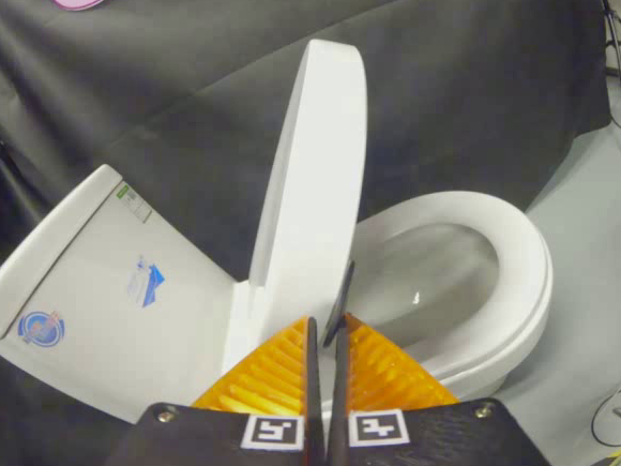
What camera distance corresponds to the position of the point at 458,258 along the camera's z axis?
48.3cm

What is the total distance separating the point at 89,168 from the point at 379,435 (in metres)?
0.834

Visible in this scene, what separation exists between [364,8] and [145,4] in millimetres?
444

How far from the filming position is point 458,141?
2.344 ft

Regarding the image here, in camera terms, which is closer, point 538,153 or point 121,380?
point 121,380

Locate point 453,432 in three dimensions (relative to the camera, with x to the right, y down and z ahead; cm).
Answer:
(3.3, 5.7, 6.7)

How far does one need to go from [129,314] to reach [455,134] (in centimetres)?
72.8

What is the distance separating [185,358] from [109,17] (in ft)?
2.419

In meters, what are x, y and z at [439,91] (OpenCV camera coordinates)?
(0.269, -0.330, 0.638)

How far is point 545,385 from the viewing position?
20.65 inches

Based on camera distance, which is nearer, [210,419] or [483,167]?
[210,419]

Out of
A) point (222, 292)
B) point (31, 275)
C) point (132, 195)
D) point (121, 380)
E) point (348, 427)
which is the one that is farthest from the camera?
point (222, 292)

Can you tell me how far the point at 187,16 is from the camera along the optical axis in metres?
0.526

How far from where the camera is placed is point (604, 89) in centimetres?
71.7

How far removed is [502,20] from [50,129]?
3.344ft

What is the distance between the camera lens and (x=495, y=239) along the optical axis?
39.1 cm

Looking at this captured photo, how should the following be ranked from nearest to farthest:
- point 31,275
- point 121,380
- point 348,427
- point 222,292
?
1. point 348,427
2. point 31,275
3. point 121,380
4. point 222,292

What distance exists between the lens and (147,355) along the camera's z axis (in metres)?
0.365

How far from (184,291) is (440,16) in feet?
2.403

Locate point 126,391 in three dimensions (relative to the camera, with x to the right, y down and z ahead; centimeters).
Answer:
(-19.8, 20.5, 30.7)

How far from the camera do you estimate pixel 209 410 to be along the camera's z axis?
0.257 ft

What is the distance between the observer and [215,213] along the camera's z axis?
831 millimetres

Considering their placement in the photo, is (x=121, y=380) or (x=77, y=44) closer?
(x=121, y=380)
